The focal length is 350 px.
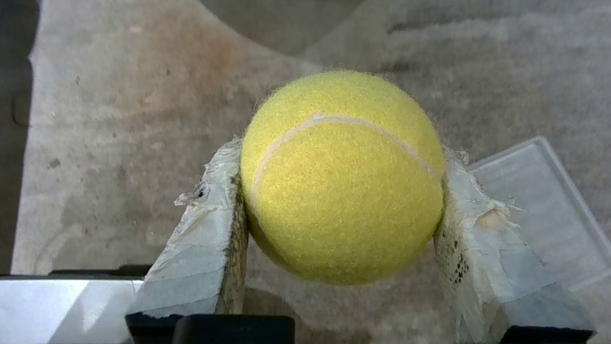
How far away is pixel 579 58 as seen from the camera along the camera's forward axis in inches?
27.57

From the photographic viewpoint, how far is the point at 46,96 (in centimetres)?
77.2

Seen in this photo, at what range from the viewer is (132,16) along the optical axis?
80.2 cm

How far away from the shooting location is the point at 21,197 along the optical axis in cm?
72.4

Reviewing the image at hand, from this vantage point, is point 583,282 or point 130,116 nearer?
point 583,282

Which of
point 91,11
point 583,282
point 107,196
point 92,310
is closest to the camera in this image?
point 92,310

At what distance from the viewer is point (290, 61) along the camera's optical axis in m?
0.746

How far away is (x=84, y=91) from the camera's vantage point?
0.768m

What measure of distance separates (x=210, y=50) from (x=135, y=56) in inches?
6.73

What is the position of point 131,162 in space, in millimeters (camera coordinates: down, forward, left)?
(-20, 722, 362)

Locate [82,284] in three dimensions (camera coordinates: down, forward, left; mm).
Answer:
(136, 421, 270)

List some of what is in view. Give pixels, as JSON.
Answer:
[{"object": "fuzzy yellow-green tennis ball", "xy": [342, 178]}]

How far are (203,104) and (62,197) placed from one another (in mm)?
346

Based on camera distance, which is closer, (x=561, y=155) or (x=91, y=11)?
(x=561, y=155)

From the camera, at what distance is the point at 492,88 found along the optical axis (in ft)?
2.289

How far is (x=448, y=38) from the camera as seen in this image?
730 mm

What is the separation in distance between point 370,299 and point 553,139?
1.539 feet

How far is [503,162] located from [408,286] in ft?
0.983
